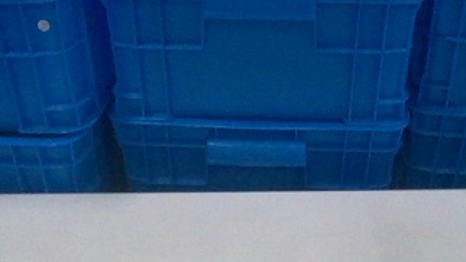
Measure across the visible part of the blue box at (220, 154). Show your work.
Actual size ≈ 29.1 cm
Edge pixels: (123, 152), (393, 158)
Apparent size = √((393 - 123)² + (158 - 152)²) = 270 px
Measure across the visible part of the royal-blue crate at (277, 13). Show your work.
Actual size ≈ 29.0 cm
Edge pixels: (107, 12), (414, 15)
Apparent size = √((414 - 107)² + (15 - 12)²) = 307 px
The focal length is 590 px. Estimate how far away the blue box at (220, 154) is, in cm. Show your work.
Depth = focal length · actual size / apparent size = 590 · 29.1 / 270 = 63.6 cm
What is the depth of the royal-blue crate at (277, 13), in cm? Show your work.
Depth = focal length · actual size / apparent size = 590 · 29.0 / 307 = 55.7 cm
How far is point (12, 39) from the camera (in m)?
0.52
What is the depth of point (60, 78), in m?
0.55
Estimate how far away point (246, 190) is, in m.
0.65
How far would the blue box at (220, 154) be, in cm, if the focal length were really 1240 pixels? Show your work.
Depth = focal length · actual size / apparent size = 1240 · 29.1 / 270 = 133.6 cm
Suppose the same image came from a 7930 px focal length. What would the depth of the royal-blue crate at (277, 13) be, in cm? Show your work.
Depth = focal length · actual size / apparent size = 7930 · 29.0 / 307 = 749.1 cm
